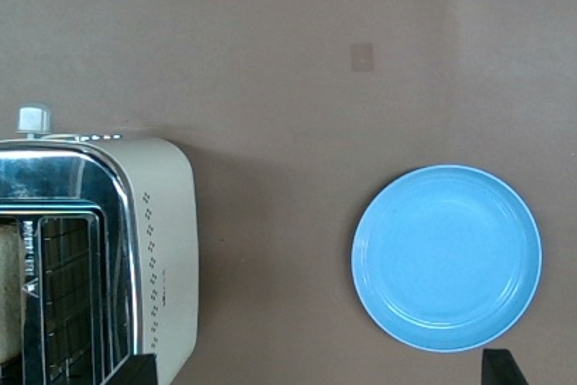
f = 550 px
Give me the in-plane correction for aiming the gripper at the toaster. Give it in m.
Left 0.177m and up 0.003m
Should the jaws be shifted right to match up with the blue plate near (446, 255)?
Yes
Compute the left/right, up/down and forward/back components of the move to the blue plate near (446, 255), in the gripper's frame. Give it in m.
Right 0.103m, down 0.080m and forward 0.413m
